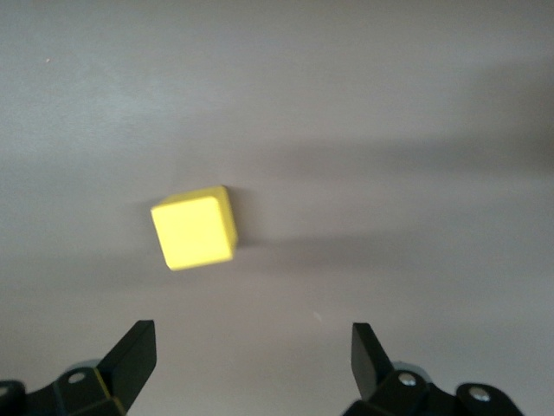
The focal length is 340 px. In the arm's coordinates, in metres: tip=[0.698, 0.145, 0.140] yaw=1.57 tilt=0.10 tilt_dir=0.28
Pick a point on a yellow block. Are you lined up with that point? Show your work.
Yellow block: at (193, 221)
Going straight down, the gripper lands at: (261, 242)
Gap right in the image ≈ -0.047 m
Gap up in the image ≈ 0.034 m
Image right, in the arm's axes = (cos(yaw), sin(yaw)) = (cos(1.57), sin(1.57)) = (0.001, 1.000)
Image up, in the arm's axes = (-sin(yaw), cos(yaw)) = (-1.000, 0.001)
Move = gap right × image right + gap up × image up = -0.047 × (0.001, 1.000) + 0.034 × (-1.000, 0.001) = (-0.034, -0.047) m
Target = tip + move = (0.698, 0.145) + (-0.034, -0.047) = (0.664, 0.098) m
Length of the move = √((-0.034)² + (-0.047)²) = 0.058 m
Lined up (within 0.02 m)? 0.058 ≥ 0.02, so no
